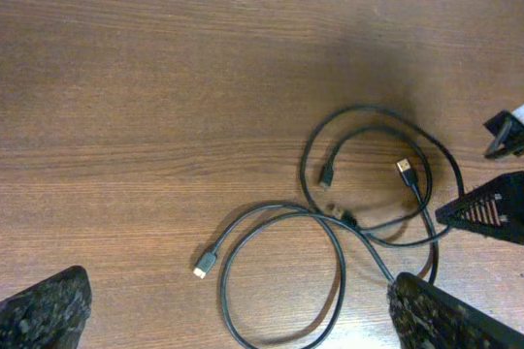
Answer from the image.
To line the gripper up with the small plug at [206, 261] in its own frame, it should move 41mm left and 143mm down.
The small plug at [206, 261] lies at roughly 315mm from the camera.
